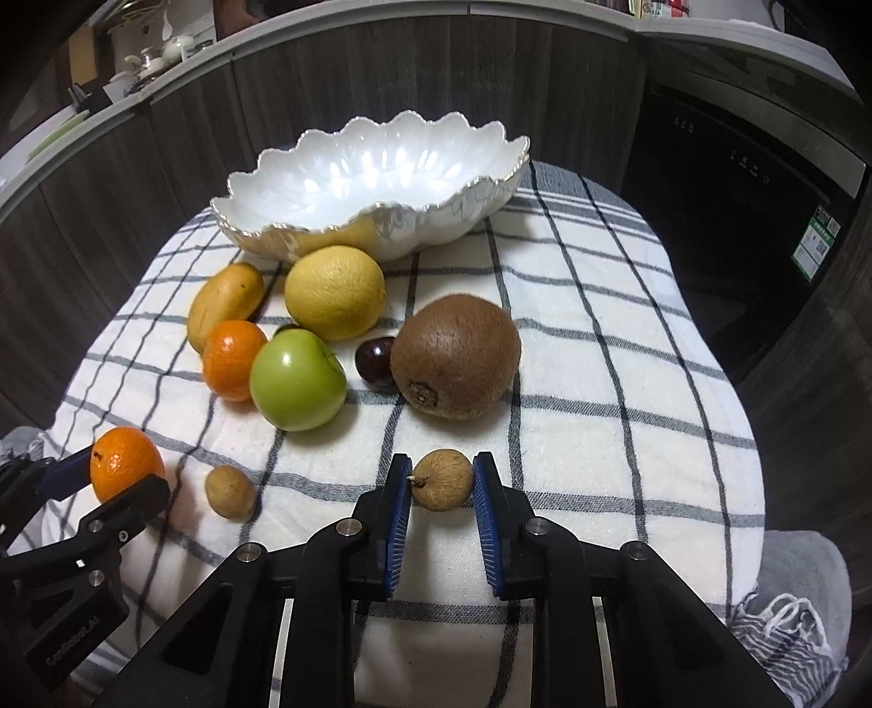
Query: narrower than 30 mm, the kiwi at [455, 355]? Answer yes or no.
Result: no
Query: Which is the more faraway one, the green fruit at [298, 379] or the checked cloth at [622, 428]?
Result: checked cloth
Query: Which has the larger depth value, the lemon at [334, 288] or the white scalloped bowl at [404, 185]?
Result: white scalloped bowl
